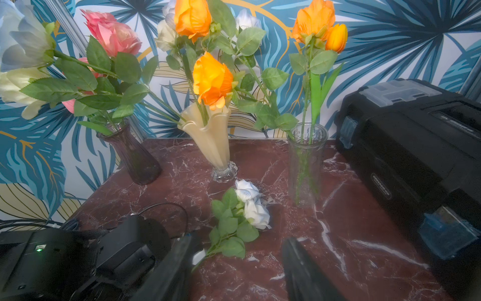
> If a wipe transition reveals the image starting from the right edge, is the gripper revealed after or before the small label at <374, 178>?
after
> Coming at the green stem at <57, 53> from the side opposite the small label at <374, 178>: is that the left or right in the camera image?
left
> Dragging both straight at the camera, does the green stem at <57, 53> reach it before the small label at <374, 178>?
yes
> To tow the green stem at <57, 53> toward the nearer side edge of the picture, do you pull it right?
no
